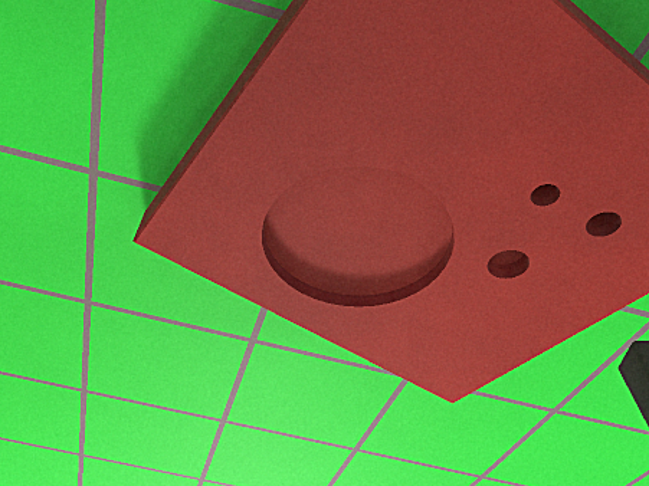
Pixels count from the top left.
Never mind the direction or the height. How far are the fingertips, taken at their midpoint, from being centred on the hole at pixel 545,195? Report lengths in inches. 2 inches
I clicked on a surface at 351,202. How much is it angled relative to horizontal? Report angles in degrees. 0 degrees
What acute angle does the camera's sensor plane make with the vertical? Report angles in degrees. 47 degrees
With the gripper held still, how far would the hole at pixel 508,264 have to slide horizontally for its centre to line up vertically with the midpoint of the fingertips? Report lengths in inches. 2 inches
